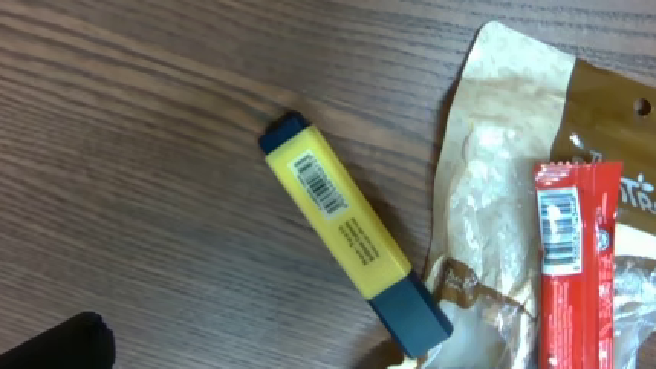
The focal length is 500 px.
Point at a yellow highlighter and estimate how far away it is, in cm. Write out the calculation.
Location: (303, 163)
Opposite edges: (275, 122), (434, 346)
Size in pixels = √((434 - 275)² + (346 - 122)²) = 275 px
True size ≈ 11.7 cm
Distance from the camera = focal length · true size / size in pixels = 500 · 11.7 / 275 = 21.3 cm
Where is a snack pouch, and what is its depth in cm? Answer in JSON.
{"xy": [545, 109], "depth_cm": 20.2}
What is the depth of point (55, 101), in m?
0.212
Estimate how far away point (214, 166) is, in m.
0.220
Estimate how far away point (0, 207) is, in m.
0.222
